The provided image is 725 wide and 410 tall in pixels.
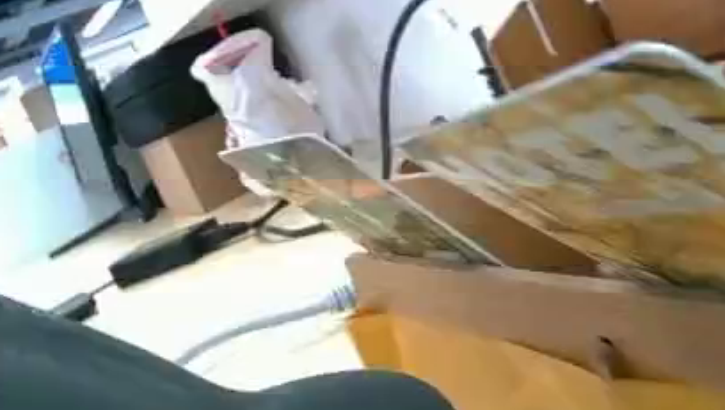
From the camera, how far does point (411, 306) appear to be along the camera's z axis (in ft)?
0.60

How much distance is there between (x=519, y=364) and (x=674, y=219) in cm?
7.4

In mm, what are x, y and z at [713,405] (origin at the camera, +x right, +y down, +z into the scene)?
(50, 28, 108)

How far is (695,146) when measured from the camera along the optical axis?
6.5 cm

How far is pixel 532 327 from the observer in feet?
0.46

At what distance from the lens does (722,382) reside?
104 millimetres

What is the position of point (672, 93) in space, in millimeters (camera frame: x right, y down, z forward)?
(25, -9, 59)

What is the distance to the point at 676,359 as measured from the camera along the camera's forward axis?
0.11m

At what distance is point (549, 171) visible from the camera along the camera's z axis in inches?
3.35

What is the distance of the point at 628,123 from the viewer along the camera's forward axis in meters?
0.07

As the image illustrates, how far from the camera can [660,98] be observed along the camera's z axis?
2.37 inches

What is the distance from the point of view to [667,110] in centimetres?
6.1

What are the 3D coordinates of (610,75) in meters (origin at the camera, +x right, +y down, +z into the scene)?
(0.020, -0.010, 0.060)
